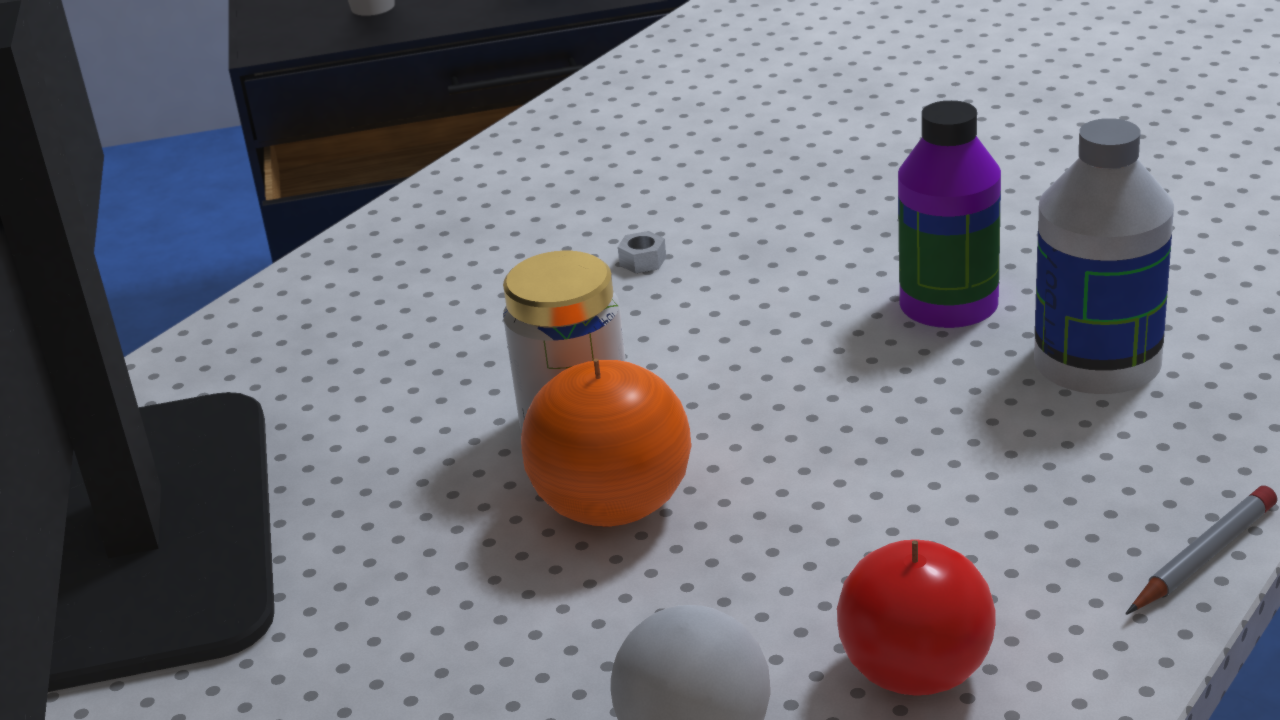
the surface at x=4, y=241 depth (centimeters) ... 82.1
the bottle at x=1103, y=266 depth (centimeters) ... 93.7
the surface at x=17, y=528 depth (centimeters) ... 74.5
the marker at x=1206, y=546 depth (centimeters) ... 85.2
the surface at x=939, y=280 depth (centimeters) ... 103.0
the nut at x=642, y=252 depth (centimeters) ... 112.2
